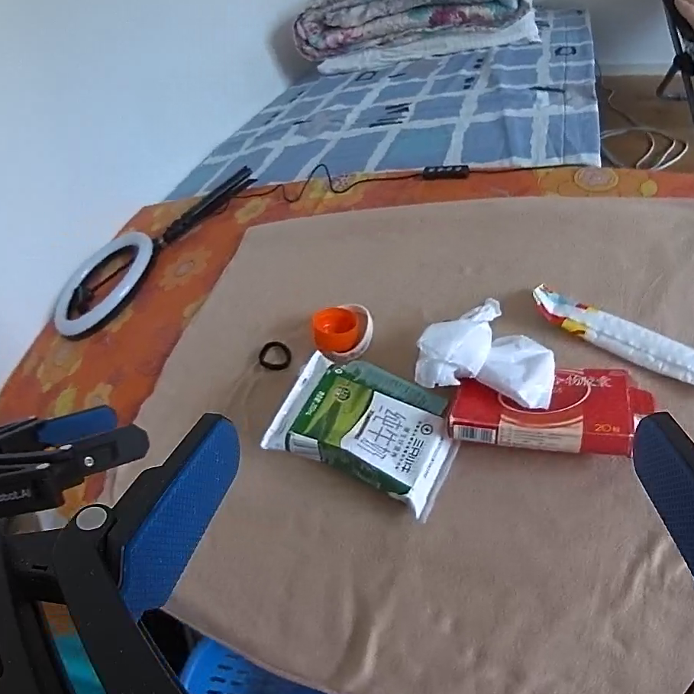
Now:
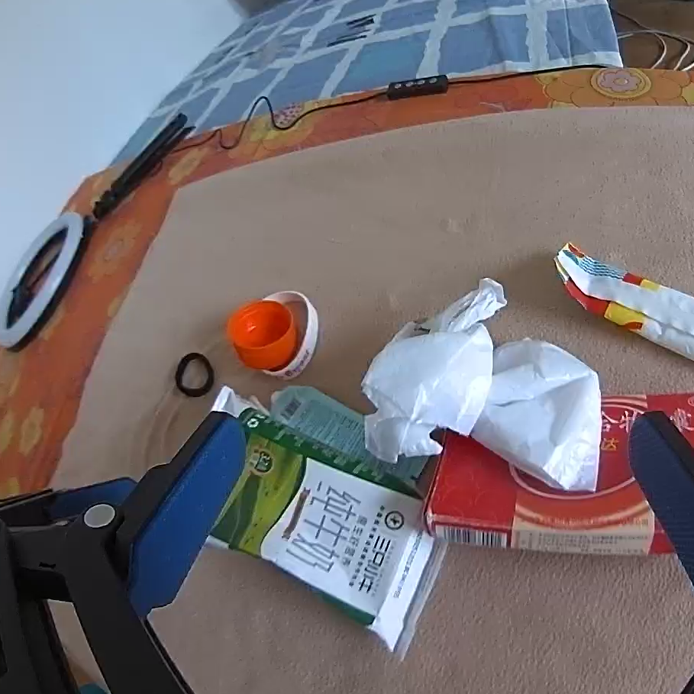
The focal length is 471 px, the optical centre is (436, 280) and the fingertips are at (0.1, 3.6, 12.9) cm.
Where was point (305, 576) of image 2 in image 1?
[368, 460]
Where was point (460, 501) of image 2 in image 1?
[469, 412]
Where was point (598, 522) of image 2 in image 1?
[549, 425]
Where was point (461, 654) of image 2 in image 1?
[461, 522]
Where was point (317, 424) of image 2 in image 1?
[377, 377]
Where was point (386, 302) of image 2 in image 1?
[421, 314]
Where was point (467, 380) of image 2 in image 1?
[477, 345]
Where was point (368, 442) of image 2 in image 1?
[417, 376]
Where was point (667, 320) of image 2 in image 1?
[601, 329]
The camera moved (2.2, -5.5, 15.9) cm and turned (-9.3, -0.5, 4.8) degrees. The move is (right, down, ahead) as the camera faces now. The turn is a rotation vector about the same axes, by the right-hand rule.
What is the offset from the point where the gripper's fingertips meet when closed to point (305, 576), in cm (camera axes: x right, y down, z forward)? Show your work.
Match in image 1: (368, 460)
Lens distortion: too large to triangulate
Depth by eye ≈ 17.7 cm
Right of the camera ≈ -5.9 cm
Down from the camera ≈ 13.5 cm
From the fingertips = (right, down, depth) - fingertips = (-5.9, 13.5, 17.7) - (0.1, 3.6, 12.9) = (-6.0, 9.9, 4.8) cm
If I closed now, would that point be between the fingertips? no
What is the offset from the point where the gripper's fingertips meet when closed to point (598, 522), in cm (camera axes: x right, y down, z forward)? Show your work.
Match in image 1: (549, 425)
Lens distortion: too large to triangulate
Depth by eye ≈ 16.5 cm
Right of the camera ≈ 6.6 cm
Down from the camera ≈ 9.9 cm
From the fingertips = (right, down, depth) - fingertips = (6.6, 9.9, 16.5) - (0.1, 3.6, 12.9) = (6.5, 6.3, 3.6) cm
If I closed now, would that point be between the fingertips? no
